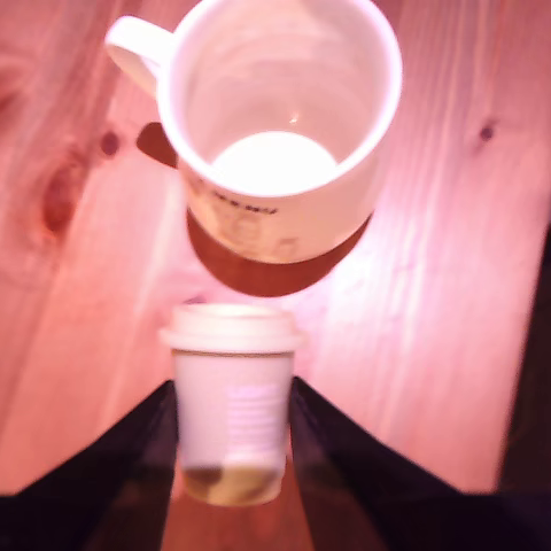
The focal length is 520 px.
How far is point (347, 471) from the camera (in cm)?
8.6
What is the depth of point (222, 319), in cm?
10.9
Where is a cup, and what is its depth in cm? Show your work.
Position in the image: (233, 349)
Edges: (233, 304), (233, 505)
Span in pixels = 505 - 304 = 201 px
Actual span ≈ 4.3 cm
Distance from the camera = focal length * actual span / span in pixels = 520 * 4.3 / 201 = 11.1 cm
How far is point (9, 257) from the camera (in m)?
0.282
